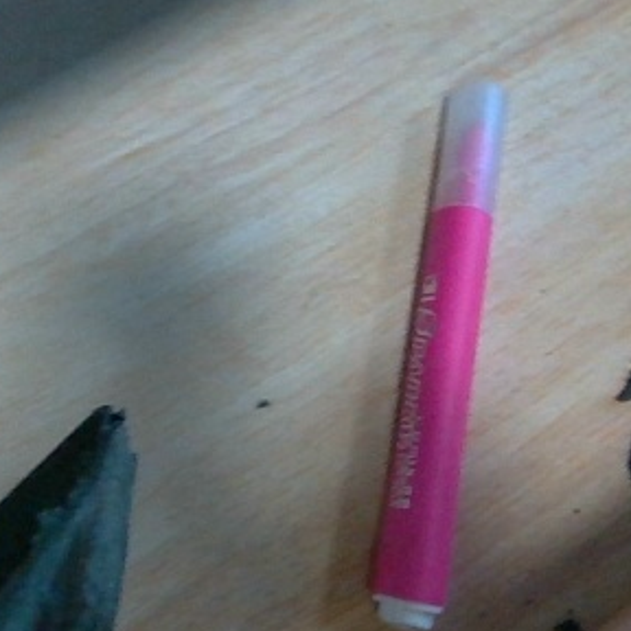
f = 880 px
The distance between the lens and the pink marker is 20 cm.
At full length, the pink marker measures close to 14 cm.
The open drawer appears at a camera distance of 22 cm.
